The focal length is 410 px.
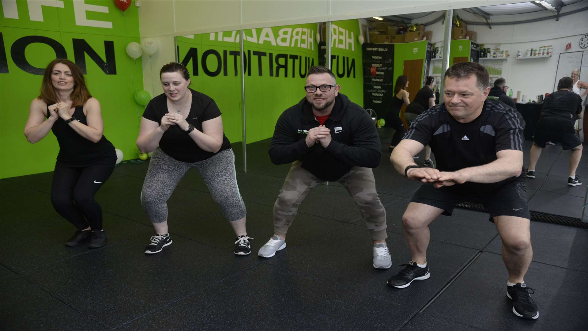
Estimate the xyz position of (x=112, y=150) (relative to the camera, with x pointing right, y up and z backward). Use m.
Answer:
(-1.35, 0.11, -3.06)

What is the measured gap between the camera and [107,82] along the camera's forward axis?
589cm

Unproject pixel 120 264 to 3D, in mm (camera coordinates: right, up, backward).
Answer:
(-1161, -660, -2752)

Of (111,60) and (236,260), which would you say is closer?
(236,260)

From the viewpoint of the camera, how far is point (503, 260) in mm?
2197

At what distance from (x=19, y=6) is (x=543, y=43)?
18.9ft

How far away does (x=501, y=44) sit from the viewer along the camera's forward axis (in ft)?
12.7

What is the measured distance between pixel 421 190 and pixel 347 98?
0.75 m

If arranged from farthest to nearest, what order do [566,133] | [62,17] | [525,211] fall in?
[62,17], [566,133], [525,211]

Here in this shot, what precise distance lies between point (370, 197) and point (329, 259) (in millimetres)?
545

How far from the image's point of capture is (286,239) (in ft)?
10.4

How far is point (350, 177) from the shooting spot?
2.64 m

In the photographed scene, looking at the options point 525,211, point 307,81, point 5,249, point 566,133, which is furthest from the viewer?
point 566,133

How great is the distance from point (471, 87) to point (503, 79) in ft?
7.19

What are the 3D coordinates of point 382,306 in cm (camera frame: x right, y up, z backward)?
(48, -75, -220)

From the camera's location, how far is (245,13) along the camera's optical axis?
5086 mm

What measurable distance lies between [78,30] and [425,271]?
5332 millimetres

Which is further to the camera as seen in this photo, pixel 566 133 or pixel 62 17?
pixel 62 17

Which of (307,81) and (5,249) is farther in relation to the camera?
(5,249)

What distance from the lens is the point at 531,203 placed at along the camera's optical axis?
13.0ft

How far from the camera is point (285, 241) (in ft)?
10.1

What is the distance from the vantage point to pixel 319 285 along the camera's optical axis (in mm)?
2449

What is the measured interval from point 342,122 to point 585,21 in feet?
8.32
